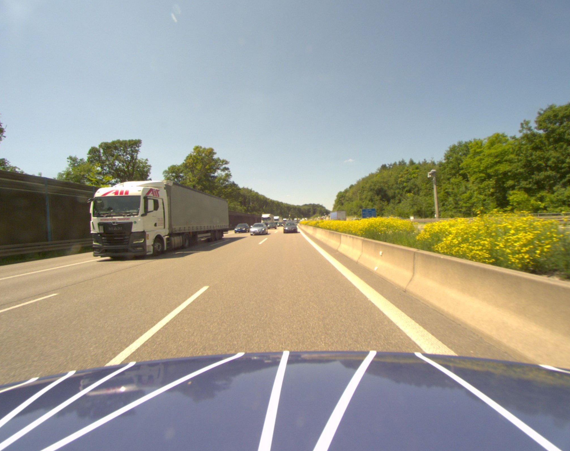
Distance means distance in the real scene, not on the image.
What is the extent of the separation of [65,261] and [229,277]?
11.0 meters

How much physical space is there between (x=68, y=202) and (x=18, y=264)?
22.0 feet

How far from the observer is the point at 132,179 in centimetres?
6771

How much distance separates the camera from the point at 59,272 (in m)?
10.1

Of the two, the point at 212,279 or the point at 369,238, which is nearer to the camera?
the point at 212,279

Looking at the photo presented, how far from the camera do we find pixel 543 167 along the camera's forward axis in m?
25.3

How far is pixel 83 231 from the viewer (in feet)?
63.0

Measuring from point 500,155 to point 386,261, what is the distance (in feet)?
163

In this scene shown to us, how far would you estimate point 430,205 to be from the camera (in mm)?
57074

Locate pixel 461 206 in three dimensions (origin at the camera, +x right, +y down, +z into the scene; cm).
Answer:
(3218, -358, 4660)

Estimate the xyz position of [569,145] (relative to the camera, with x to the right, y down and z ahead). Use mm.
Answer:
(26696, -7446, 23814)

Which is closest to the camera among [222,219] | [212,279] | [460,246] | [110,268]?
[460,246]

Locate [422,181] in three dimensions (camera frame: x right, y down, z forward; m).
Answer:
(35.83, -11.43, 66.73)

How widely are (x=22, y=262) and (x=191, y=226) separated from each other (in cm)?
853

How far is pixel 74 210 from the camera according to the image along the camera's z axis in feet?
61.0

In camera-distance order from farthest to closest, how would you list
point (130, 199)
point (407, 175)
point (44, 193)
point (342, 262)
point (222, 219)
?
point (407, 175) > point (222, 219) > point (44, 193) > point (130, 199) > point (342, 262)

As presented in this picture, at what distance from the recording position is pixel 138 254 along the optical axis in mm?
11690

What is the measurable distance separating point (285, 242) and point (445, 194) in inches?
1995

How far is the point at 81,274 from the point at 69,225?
38.0 feet

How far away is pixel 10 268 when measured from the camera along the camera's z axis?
11.8 meters

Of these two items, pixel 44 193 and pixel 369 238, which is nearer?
pixel 369 238

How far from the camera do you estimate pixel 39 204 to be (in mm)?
15922

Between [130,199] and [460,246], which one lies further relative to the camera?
[130,199]
